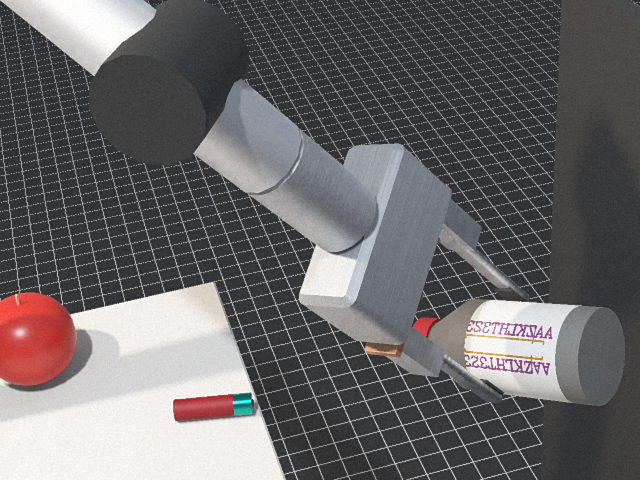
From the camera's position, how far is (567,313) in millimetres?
707

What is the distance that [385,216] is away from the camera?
622mm

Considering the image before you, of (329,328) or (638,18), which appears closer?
(638,18)

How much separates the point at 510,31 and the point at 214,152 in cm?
264.0

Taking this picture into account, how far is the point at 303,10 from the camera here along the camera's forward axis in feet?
10.79

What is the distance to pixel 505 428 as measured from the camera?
6.204ft

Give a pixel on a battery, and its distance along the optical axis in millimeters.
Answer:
(213,406), 970 millimeters

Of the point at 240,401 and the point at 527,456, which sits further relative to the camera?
the point at 527,456

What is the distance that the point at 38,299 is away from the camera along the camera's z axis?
3.322 feet

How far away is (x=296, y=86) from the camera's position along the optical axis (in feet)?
9.57

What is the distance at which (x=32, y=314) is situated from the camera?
996 millimetres

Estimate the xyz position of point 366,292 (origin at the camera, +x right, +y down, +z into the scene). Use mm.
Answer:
(24, 27, 612)

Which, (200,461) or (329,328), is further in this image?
(329,328)

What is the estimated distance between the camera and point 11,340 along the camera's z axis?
986mm

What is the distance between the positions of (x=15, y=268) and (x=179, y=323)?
1362 millimetres

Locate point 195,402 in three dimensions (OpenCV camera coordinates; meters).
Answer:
(-0.103, 0.134, 0.972)

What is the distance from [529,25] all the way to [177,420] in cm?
233.9

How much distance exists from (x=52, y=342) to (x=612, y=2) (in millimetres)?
556
